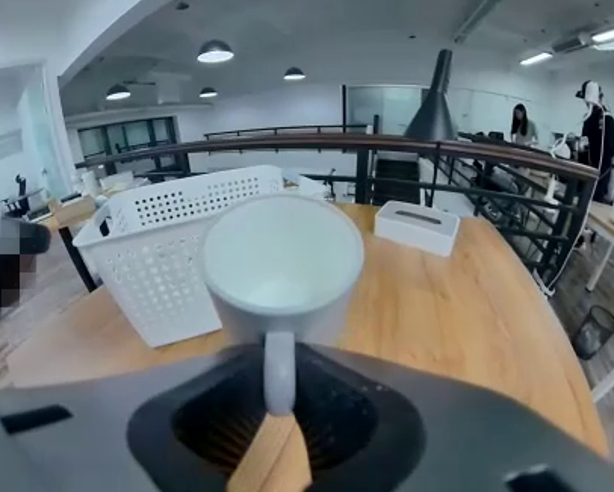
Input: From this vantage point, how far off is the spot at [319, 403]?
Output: It's about 8.4 centimeters away.
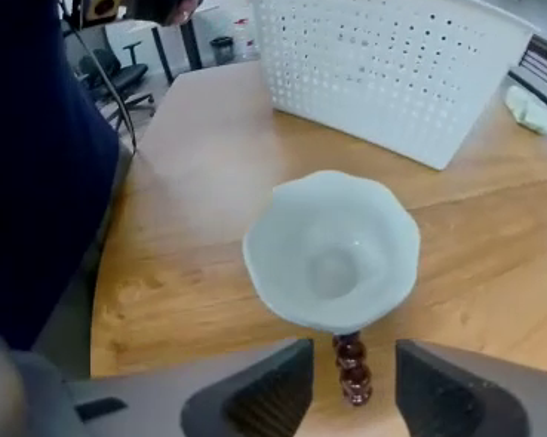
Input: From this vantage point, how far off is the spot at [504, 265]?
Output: It's about 16.1 centimeters away.
